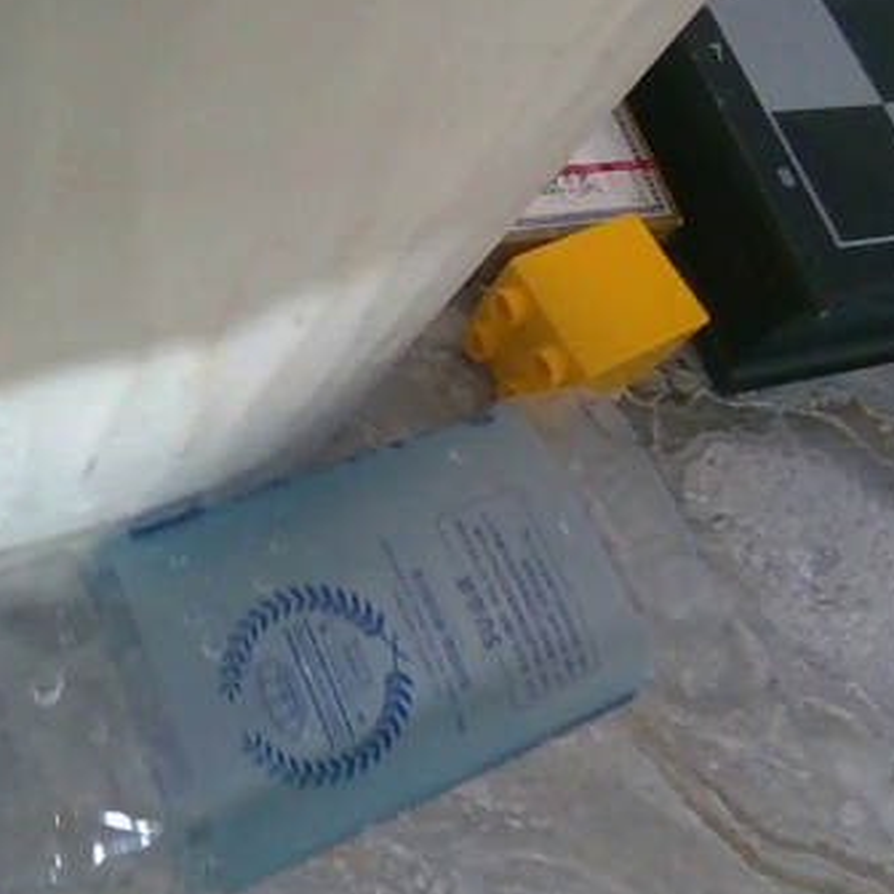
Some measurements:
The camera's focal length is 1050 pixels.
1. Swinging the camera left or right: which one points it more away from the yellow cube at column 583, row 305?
Left.
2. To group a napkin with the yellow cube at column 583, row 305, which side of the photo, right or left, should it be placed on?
Right.
